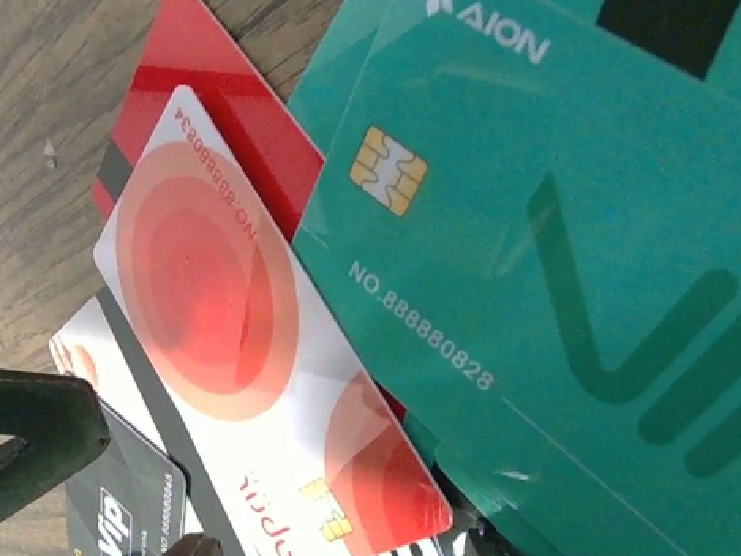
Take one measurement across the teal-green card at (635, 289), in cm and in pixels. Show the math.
Real size ≈ 5.5 cm
Edge pixels: (514, 508), (738, 107)
Size in the image = √((738 − 514)² + (508 − 107)²) = 459 px
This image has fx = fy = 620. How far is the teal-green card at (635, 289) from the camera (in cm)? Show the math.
Depth = focal length × real size / size in the image = 620 × 5.5 / 459 = 7.4 cm
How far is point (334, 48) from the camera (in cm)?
8.9
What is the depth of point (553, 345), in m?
0.08
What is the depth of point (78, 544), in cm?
19.7
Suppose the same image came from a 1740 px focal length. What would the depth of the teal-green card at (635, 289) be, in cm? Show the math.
Depth = focal length × real size / size in the image = 1740 × 5.5 / 459 = 20.8 cm
